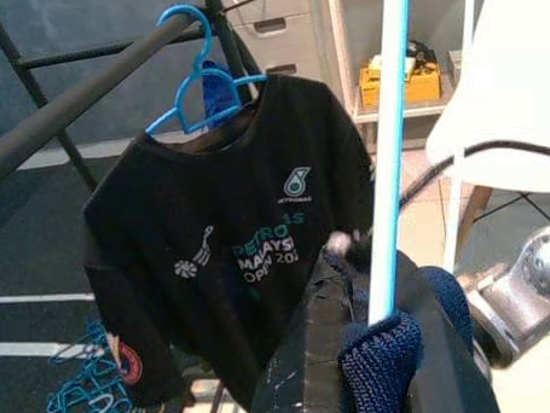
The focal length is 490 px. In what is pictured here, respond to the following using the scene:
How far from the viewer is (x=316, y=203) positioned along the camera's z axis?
26.94 inches

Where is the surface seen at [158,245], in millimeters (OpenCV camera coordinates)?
(-145, 50, 616)

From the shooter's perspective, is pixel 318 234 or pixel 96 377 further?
pixel 96 377

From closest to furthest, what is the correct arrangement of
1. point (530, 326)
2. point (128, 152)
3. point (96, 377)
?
point (530, 326)
point (128, 152)
point (96, 377)

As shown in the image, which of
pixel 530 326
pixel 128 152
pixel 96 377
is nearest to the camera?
pixel 530 326

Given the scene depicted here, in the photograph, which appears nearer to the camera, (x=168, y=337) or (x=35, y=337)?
(x=168, y=337)

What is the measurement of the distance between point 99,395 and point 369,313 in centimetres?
122.9

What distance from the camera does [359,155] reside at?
27.57 inches

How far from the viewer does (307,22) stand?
143.7 centimetres

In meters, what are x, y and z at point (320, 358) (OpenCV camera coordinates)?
(0.006, 0.021, 0.066)

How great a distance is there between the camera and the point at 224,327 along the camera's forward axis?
69.8 cm

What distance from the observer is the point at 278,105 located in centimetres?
59.6

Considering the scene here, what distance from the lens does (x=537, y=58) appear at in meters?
1.00

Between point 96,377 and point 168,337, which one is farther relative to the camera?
point 96,377

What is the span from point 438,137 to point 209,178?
2.074 feet

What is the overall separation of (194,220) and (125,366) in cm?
21.8

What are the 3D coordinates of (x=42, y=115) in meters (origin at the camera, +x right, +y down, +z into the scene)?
(-0.165, -0.065, 0.356)

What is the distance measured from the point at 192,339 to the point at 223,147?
28.4 centimetres

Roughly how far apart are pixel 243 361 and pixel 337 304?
69.5cm

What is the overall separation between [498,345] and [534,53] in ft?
2.85

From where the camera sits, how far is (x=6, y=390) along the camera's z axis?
1208 mm

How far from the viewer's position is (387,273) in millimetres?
66

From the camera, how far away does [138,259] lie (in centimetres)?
61.5
